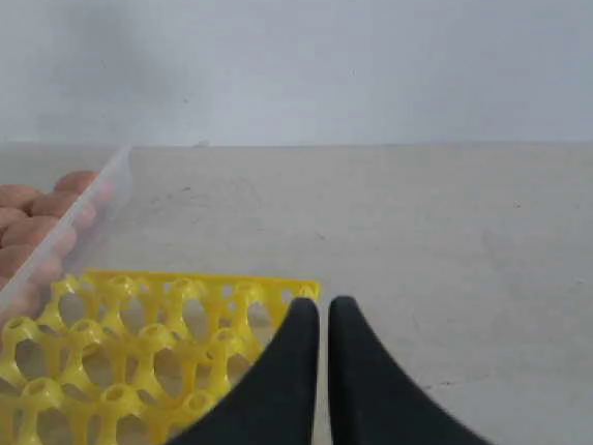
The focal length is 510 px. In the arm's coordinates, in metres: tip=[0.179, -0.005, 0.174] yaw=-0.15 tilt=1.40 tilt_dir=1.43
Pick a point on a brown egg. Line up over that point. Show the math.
Brown egg: at (28, 232)
Spot straight below the gripper: below the image
Gap right in the image ≈ -0.264 m
Gap up in the image ≈ 0.281 m
Image right, in the arm's axes = (cos(yaw), sin(yaw)) = (cos(-0.15), sin(-0.15)) = (0.989, -0.149)
Image up, in the arm's axes = (-sin(yaw), cos(yaw)) = (0.149, 0.989)
Move = gap right × image right + gap up × image up = -0.264 × (0.989, -0.149) + 0.281 × (0.149, 0.989) = (-0.219, 0.317) m
New position = tip + move = (0.179, -0.005) + (-0.219, 0.317) = (-0.040, 0.312) m
Distance to move = √((-0.219)² + 0.317²) = 0.385 m
Lined up before the move (within 0.02 m)? 0.385 ≥ 0.02, so no
